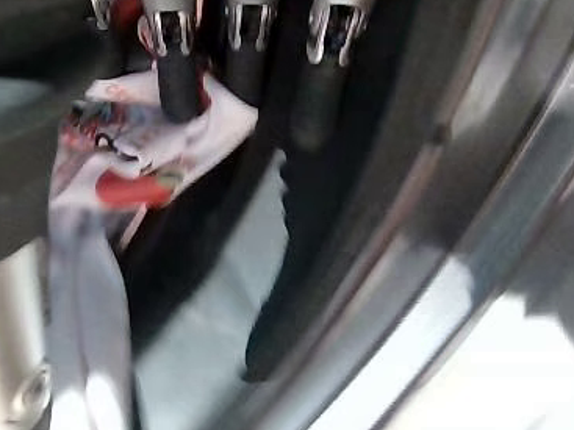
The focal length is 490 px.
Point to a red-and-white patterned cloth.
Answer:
(146,143)

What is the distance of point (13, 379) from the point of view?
0.07 meters

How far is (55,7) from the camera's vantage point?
49 mm

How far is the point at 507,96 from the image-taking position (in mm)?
125

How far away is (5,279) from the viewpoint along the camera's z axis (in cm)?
6.2

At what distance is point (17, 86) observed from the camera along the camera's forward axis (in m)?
0.05
